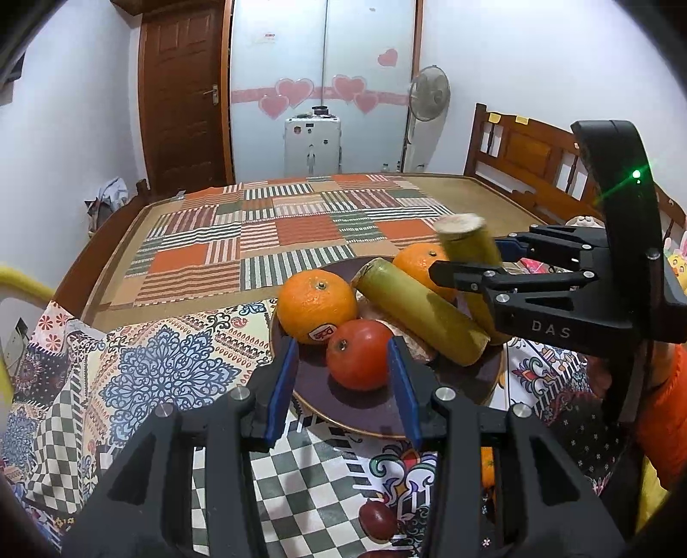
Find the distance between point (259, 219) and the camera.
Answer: That's 0.823 m.
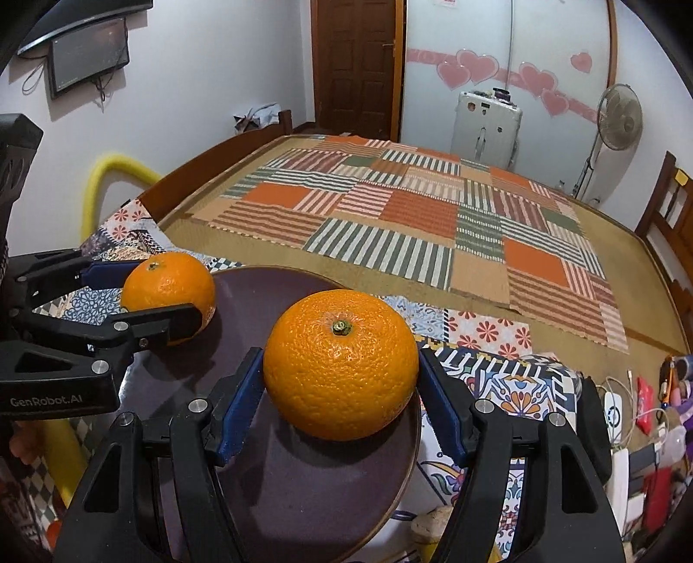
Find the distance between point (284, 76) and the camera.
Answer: That's 1.763 m.
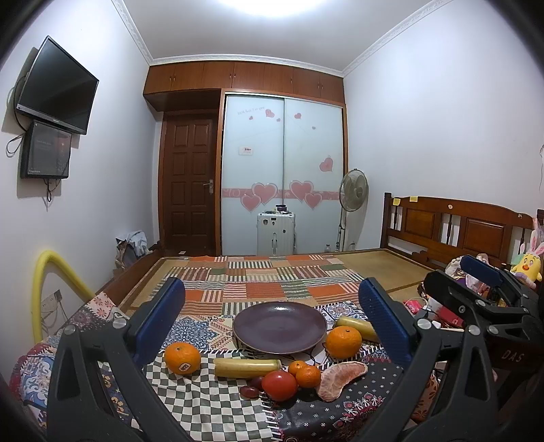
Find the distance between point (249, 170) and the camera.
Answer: That's 2.274 m.
